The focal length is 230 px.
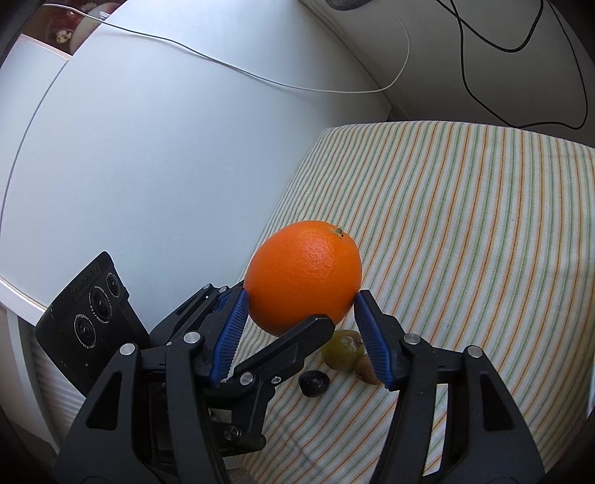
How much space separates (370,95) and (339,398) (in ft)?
1.565

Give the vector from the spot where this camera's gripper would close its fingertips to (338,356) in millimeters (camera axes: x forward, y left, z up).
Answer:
(14, -27, -48)

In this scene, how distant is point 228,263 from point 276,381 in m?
0.240

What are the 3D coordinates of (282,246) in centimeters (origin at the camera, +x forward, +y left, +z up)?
(11.9, 0.8, -0.5)

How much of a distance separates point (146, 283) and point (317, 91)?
37.9 cm

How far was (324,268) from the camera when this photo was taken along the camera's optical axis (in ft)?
0.364

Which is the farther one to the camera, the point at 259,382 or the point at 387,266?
the point at 387,266

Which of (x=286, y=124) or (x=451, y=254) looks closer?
(x=451, y=254)

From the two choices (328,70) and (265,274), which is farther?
(328,70)

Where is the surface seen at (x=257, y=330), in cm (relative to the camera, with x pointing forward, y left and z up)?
(24.1, 4.6, -10.6)

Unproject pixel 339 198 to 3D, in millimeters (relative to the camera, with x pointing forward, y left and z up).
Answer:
(238, -43, 40)

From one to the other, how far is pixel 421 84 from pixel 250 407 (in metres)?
0.479

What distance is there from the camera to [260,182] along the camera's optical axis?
0.308m

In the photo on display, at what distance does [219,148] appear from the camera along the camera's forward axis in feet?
0.863

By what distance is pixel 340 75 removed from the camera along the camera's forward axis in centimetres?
32.7

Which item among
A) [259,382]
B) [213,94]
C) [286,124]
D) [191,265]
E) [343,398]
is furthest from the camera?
[286,124]

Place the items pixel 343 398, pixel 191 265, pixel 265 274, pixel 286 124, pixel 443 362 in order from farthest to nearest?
pixel 286 124
pixel 191 265
pixel 343 398
pixel 265 274
pixel 443 362

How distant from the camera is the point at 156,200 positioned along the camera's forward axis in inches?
9.26

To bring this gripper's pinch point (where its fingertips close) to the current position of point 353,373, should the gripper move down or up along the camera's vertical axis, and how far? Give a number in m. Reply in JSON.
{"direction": "down", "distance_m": 0.067}

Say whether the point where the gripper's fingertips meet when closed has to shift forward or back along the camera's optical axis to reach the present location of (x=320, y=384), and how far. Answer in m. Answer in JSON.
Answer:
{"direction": "forward", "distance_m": 0.023}

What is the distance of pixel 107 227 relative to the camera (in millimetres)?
204

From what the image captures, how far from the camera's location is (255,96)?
26.7 centimetres

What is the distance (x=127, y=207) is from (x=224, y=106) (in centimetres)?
17.4

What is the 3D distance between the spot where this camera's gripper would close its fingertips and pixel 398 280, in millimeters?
77

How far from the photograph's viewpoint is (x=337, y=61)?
0.316m

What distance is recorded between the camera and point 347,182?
0.782 feet

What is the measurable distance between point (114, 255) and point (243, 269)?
184 millimetres
